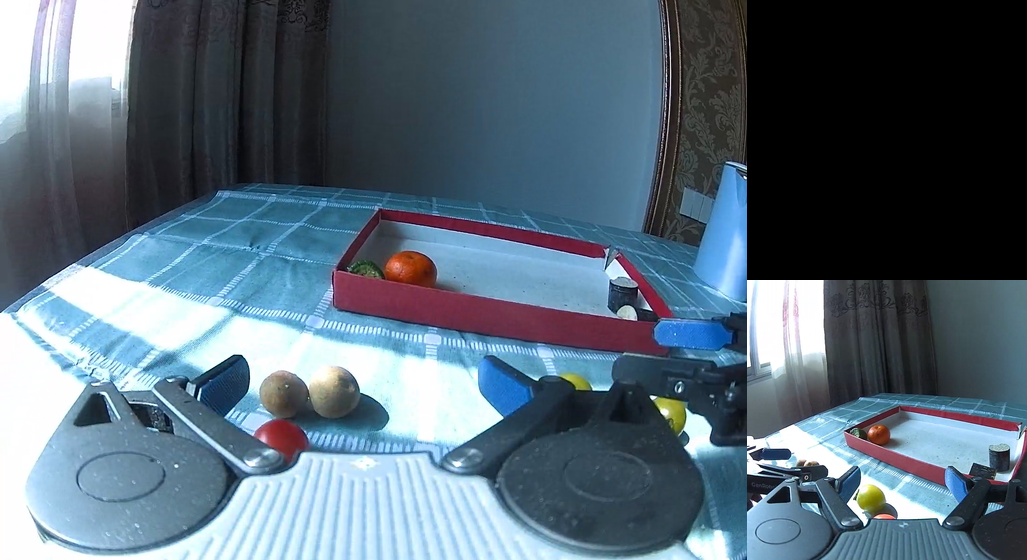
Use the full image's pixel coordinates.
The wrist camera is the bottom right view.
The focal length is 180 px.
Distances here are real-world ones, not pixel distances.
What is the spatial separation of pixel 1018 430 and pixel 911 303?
4.005 ft

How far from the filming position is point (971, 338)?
3.365 feet

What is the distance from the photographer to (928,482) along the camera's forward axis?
9.21 inches

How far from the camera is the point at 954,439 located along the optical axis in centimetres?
33.1

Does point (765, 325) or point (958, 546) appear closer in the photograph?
point (958, 546)

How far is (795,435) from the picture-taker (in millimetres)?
475

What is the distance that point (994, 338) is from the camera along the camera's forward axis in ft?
2.902

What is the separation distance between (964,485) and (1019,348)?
3.623 ft

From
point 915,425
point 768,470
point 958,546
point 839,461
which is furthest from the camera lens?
point 915,425

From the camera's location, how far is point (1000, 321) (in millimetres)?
809

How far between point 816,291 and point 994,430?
1102 mm

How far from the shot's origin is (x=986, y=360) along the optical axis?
0.989m

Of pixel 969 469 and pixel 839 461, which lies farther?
pixel 839 461

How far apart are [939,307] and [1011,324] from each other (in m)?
0.585

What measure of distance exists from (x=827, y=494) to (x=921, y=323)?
4.705ft

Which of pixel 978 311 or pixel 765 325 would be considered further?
pixel 978 311

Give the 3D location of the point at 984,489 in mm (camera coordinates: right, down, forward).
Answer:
(48, 34, 74)

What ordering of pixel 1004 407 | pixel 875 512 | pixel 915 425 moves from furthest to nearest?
1. pixel 1004 407
2. pixel 915 425
3. pixel 875 512

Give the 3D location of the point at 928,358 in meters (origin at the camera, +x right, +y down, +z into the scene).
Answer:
(0.320, -0.484, 1.324)

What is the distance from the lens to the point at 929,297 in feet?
3.796

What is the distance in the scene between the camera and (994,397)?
102.8cm

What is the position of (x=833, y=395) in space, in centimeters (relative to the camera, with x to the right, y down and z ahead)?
(-30.2, -13.9, 96.1)

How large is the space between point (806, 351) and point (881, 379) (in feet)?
1.600
